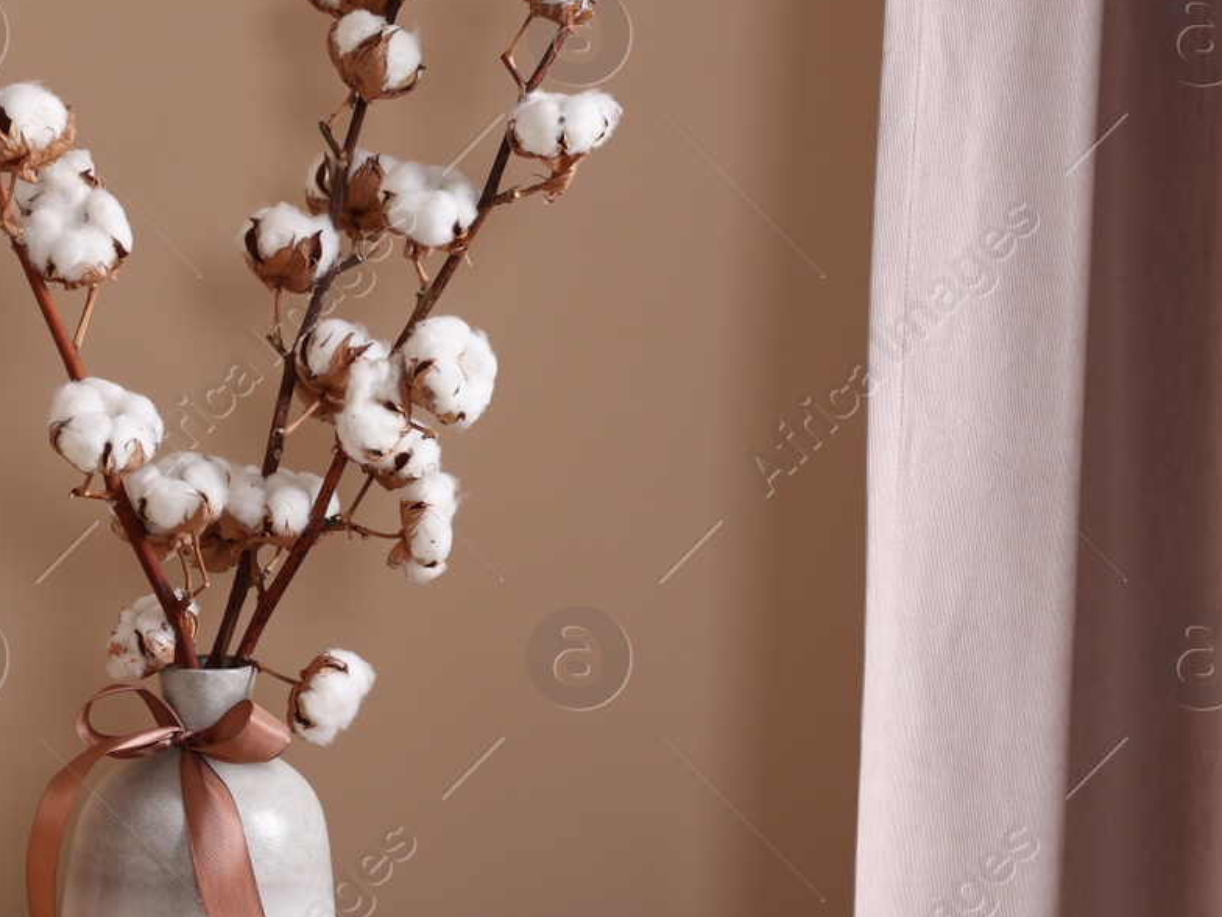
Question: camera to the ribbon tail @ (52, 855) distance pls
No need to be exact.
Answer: About 90 cm

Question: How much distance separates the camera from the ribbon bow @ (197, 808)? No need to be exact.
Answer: About 89 cm

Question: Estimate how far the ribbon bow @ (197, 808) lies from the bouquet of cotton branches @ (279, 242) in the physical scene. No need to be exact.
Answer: About 24 cm

